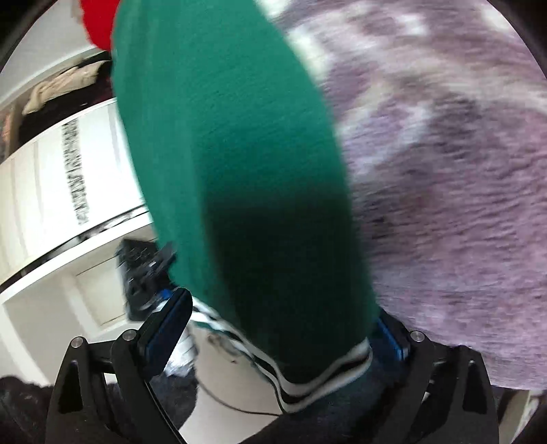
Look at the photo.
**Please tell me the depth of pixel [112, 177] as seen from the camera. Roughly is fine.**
45 inches

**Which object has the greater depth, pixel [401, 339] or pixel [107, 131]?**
pixel [107, 131]

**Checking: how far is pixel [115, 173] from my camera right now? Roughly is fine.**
46 inches

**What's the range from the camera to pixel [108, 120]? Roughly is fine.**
42 inches

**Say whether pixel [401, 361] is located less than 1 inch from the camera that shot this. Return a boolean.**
false

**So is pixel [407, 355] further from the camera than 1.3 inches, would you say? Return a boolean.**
true

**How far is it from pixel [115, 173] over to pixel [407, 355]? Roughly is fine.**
66 inches

